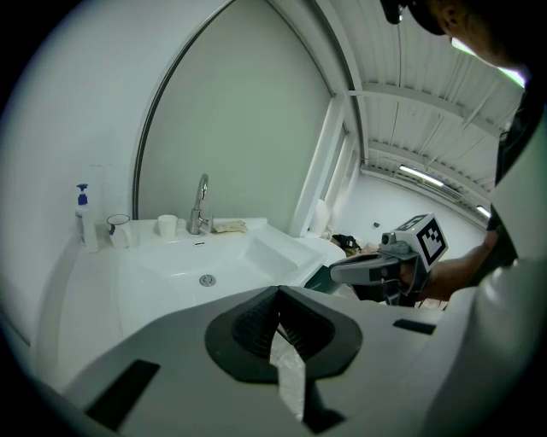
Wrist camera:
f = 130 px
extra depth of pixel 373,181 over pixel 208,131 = 304.5 centimeters
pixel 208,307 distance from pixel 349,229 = 482.0 centimeters
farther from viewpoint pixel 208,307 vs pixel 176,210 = pixel 176,210
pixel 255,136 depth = 80.9 centimeters
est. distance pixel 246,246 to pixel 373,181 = 472.9 centimeters
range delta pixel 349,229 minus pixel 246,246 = 338.7 centimeters
